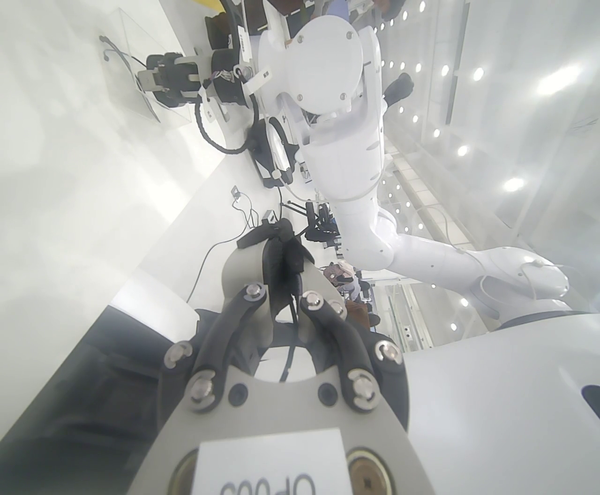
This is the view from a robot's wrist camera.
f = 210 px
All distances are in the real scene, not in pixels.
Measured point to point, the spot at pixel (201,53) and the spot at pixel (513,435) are 239 centimeters apart.
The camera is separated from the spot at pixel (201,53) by 163 centimeters.
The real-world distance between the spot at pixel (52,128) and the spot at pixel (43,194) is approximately 7 centimeters.
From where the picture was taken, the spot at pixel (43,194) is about 19 centimeters away.
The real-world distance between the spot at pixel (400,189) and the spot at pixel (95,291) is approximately 677 centimeters.
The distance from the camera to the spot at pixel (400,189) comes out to 588 centimeters.
